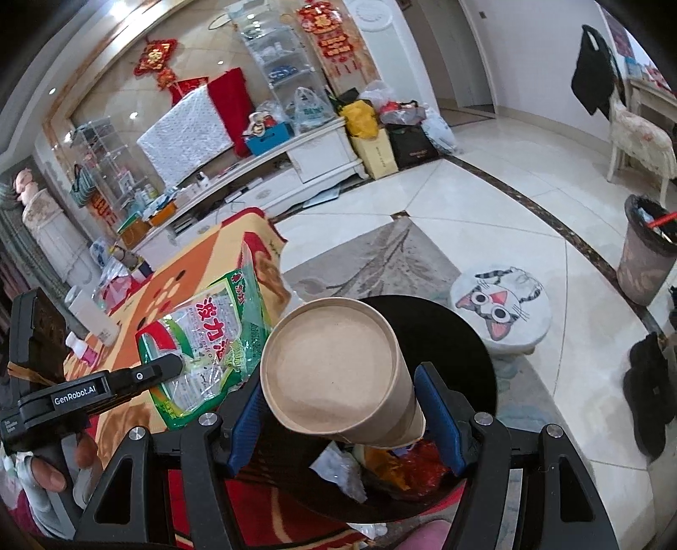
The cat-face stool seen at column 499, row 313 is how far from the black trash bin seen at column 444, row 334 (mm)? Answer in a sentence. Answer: As the crow flies, the black trash bin seen at column 444, row 334 to the cat-face stool seen at column 499, row 313 is 398 millimetres.
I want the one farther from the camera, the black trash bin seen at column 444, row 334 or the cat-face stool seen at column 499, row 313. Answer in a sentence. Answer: Between the black trash bin seen at column 444, row 334 and the cat-face stool seen at column 499, row 313, the more distant from the lens is the cat-face stool.
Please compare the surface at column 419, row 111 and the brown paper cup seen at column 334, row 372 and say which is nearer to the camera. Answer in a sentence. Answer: Between the surface at column 419, row 111 and the brown paper cup seen at column 334, row 372, the one more in the foreground is the brown paper cup seen at column 334, row 372.
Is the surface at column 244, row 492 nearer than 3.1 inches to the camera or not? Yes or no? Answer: no
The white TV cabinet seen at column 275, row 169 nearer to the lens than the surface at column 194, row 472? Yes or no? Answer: no
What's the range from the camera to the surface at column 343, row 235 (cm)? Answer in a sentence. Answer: In camera coordinates, the surface at column 343, row 235 has a depth of 130 centimetres.
